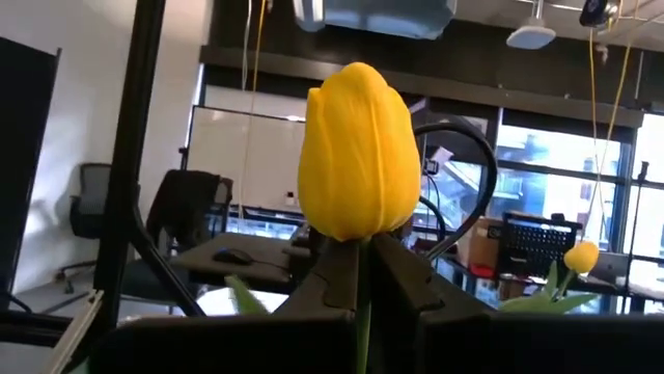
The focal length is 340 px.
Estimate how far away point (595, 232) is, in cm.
356.8
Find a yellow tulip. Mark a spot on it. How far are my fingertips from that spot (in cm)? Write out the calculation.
Where the fingertips would meet: at (371, 244), depth: about 10.9 cm
Yellow tulip: at (358, 177), depth: about 9.2 cm
Forward = object depth - fingertip depth = 9.2 - 10.9 = -1.7 cm
Right of the fingertips: about -0.5 cm
Down from the fingertips: about -2.1 cm
Total distance = sqrt(forward^2 + right^2 + down^2) = sqrt((-1.7)^2 + (-0.5)^2 + (-2.1)^2) = 2.7 cm
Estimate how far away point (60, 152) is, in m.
2.719
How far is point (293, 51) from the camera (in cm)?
353.7
